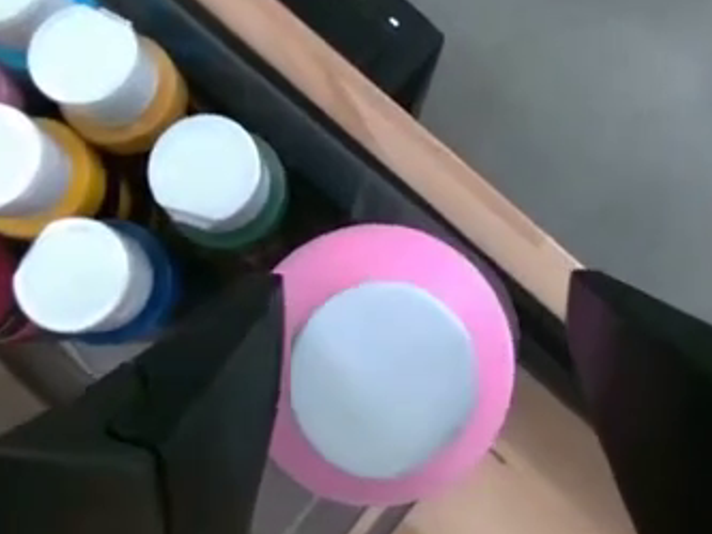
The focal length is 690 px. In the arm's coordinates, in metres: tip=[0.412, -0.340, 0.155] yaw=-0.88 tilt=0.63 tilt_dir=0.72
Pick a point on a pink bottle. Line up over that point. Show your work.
Pink bottle: pixel (385, 357)
Where the gripper would land: (440, 298)
Gap right in the image ≈ -0.009 m
Gap up in the image ≈ -0.009 m
Image right, in the arm's axes = (cos(yaw), sin(yaw)) = (cos(-0.88), sin(-0.88)) = (0.637, -0.771)
Image up, in the arm's axes = (-sin(yaw), cos(yaw)) = (0.771, 0.637)
Move = gap right · image right + gap up · image up = -0.009 · (0.637, -0.771) + (-0.009) · (0.771, 0.637) = (-0.013, 0.001) m
Goal = tip + move = (0.412, -0.340) + (-0.013, 0.001) = (0.399, -0.339) m
Length of the move = √((-0.013)² + 0.001²) = 0.013 m
Already lined up (within 0.02 m)? 0.013 < 0.02, so yes
